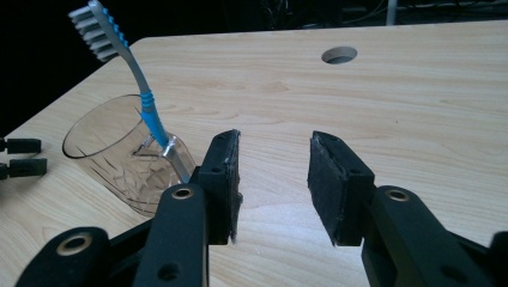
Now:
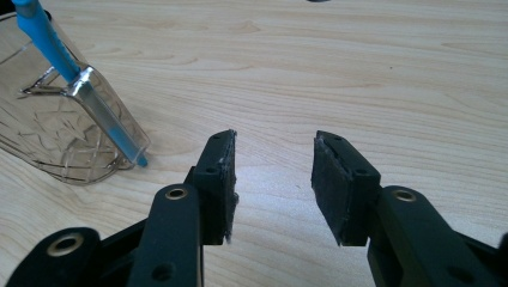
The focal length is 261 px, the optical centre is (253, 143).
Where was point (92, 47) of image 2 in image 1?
hidden
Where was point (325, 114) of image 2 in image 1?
hidden
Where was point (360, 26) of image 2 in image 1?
[371, 85]
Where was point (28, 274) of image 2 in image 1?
on the gripper
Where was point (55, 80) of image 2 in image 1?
[151, 144]
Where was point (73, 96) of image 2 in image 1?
[164, 156]
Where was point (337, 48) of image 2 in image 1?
[352, 105]
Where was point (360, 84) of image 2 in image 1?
[370, 136]
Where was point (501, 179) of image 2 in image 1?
[486, 216]
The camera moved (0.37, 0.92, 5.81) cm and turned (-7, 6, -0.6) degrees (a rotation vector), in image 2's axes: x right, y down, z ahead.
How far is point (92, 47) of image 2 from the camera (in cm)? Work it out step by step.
Match in image 1: hidden, so can't triangulate
Depth by eye ≈ 33.8 cm
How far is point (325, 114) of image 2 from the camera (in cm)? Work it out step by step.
Match in image 1: hidden, so can't triangulate
Depth by eye ≈ 19.8 cm
